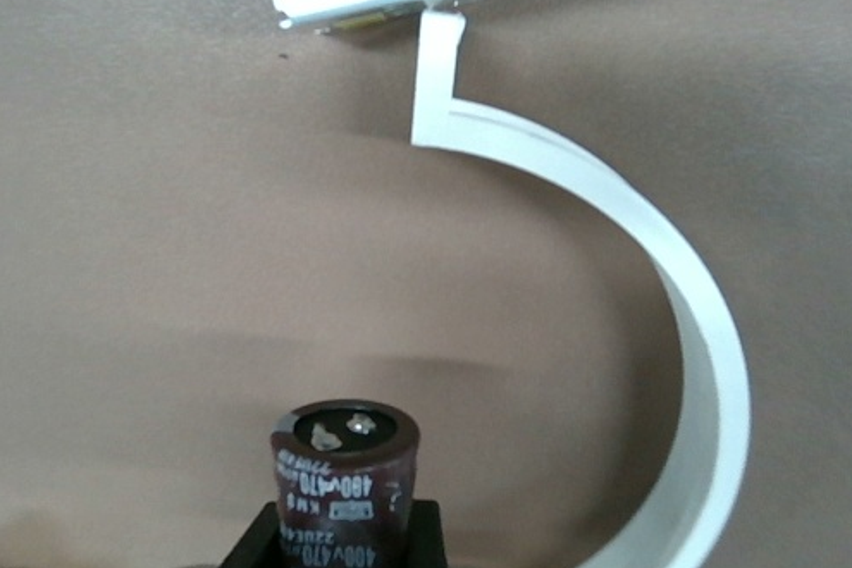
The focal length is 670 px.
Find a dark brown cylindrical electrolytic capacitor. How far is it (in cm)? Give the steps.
Pixel: (345, 453)
Edge pixels: (284, 558), (403, 558)
Size in the image = 403 - 284 = 119 px
True size: about 2.3 cm
Depth = focal length * true size / size in the image = 670 * 2.3 / 119 = 12.9 cm
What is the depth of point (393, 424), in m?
0.140
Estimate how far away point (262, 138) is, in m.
0.164
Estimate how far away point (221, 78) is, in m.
0.159
